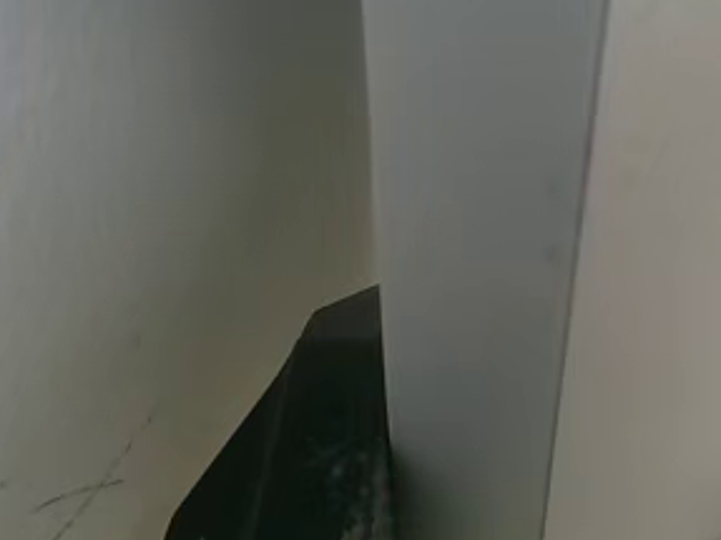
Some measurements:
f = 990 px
Q: How far away does the spot at 403,48 sit from the point where this was shot in cm?
A: 5.3 centimetres
Q: How far away does the spot at 503,375 sit from the point where this was shot in cm?
A: 6.0 centimetres
Q: How far away does the spot at 51,13 sit from the point where this was shot in cm?
A: 7.2 centimetres
Q: How far away does the spot at 144,332 sit from the point where this was shot in cm?
A: 9.2 centimetres
Q: How far away does the spot at 672,465 sit from the point where this was shot in cm?
A: 6.2 centimetres
Q: How far away does the spot at 363,440 sit from the point where this was shot in cm?
A: 6.7 centimetres
